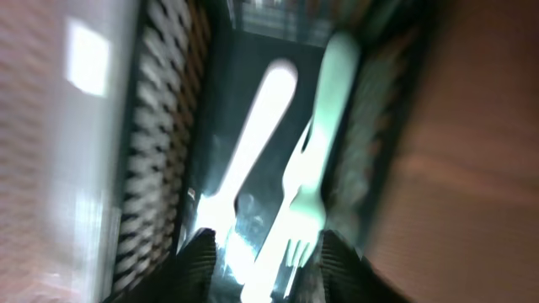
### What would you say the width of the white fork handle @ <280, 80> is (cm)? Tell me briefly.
My estimate is 2.1 cm.

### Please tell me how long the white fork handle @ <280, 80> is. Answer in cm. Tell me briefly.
I make the white fork handle @ <280, 80> about 11.0 cm.

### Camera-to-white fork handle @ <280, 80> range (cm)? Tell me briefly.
Depth: 18.5 cm.

